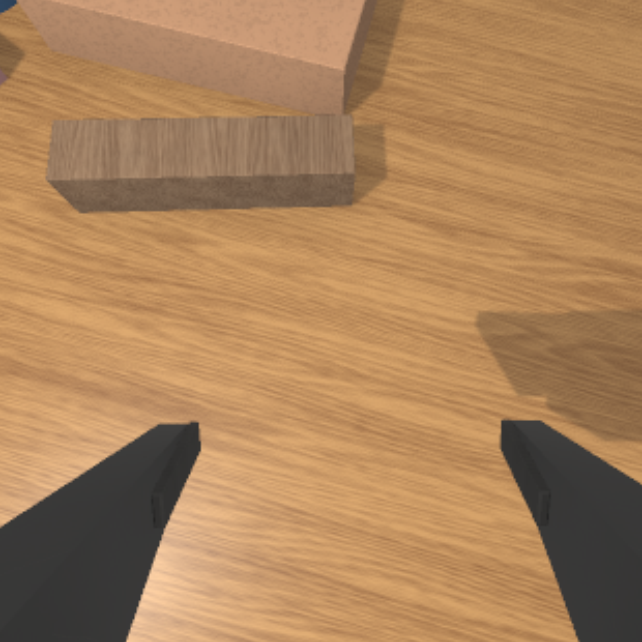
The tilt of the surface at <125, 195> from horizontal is 90 degrees.
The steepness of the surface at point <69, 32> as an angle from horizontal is 90 degrees.
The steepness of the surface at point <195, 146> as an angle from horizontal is 0 degrees.
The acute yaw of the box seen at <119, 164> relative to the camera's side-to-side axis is 2 degrees.
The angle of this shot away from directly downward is 13 degrees.
